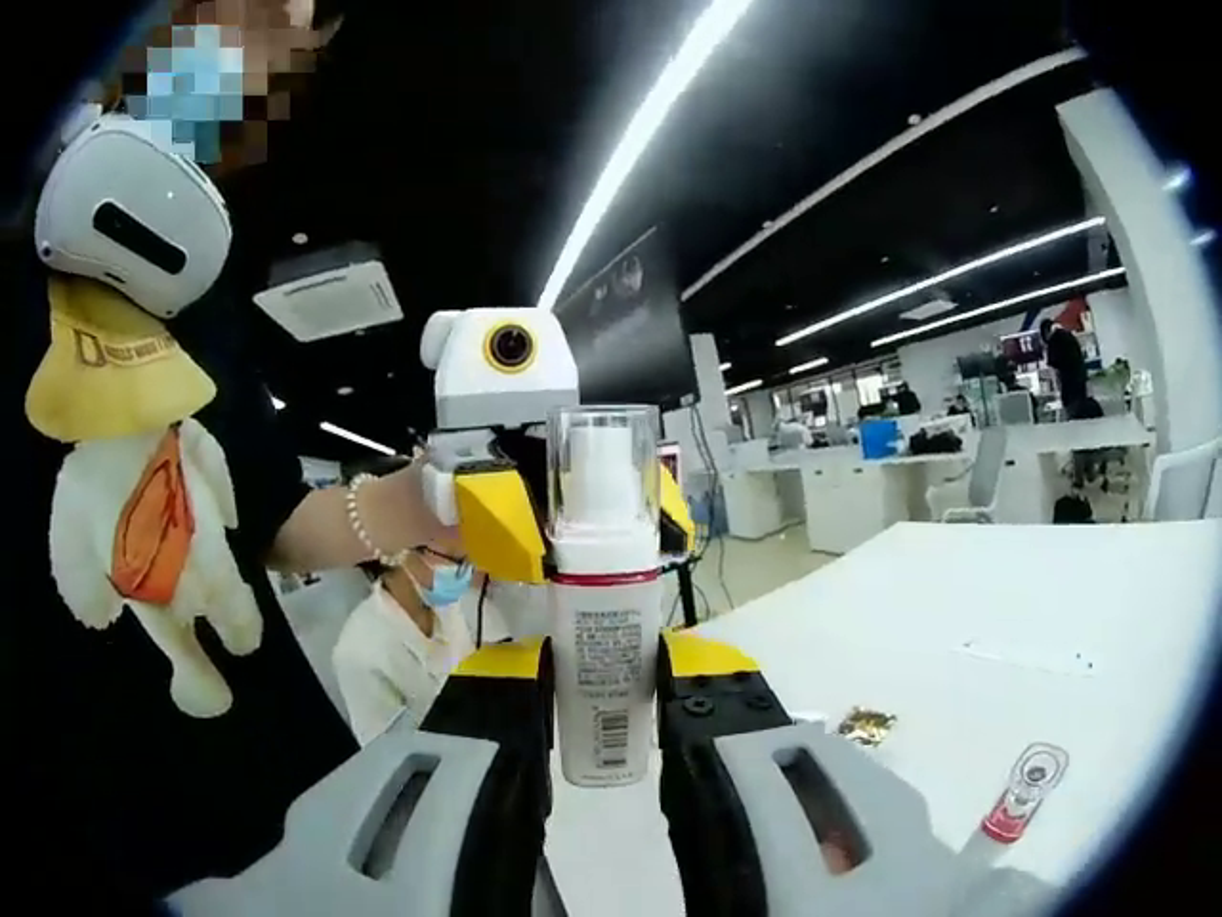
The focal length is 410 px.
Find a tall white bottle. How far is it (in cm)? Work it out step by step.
Pixel: (604, 486)
Edge pixels: (550, 597), (658, 595)
Apparent size = √((658 − 550)² + (597 − 595)²) = 108 px
True size ≈ 2.7 cm
Depth = focal length × true size / apparent size = 410 × 2.7 / 108 = 10.2 cm
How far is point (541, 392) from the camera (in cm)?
20.3
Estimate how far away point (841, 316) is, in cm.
449.7
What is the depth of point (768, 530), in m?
3.834
